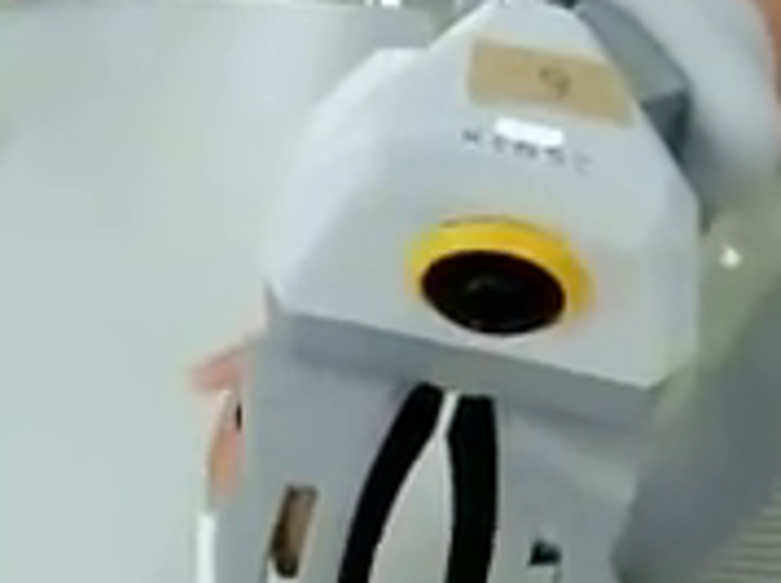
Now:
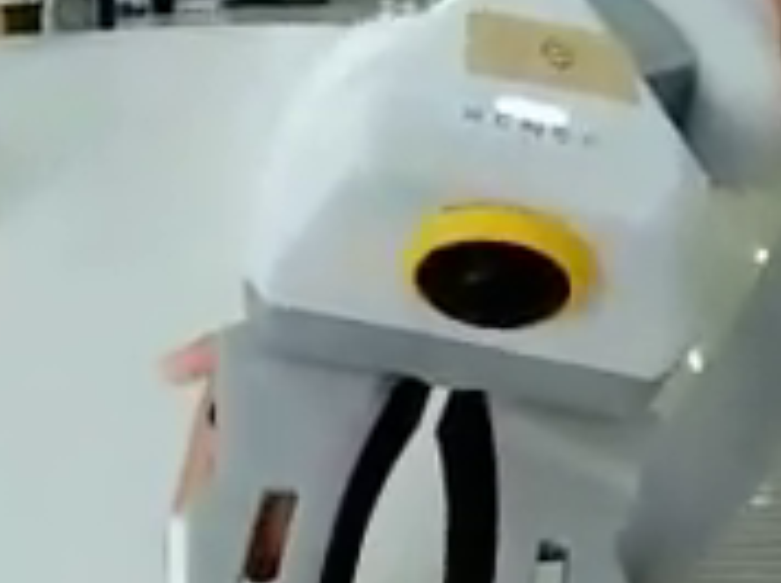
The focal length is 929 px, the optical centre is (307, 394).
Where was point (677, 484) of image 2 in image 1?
[663, 497]
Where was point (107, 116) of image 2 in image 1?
[85, 79]
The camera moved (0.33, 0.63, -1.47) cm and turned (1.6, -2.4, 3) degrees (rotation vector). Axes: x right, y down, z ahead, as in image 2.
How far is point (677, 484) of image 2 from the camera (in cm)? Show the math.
Match in image 1: (663, 497)
Lens distortion: too large to triangulate
Depth ≈ 30.8 cm
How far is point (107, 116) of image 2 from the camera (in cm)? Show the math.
Match in image 1: (85, 79)
Lens distortion: too large to triangulate
Depth ≈ 96.7 cm
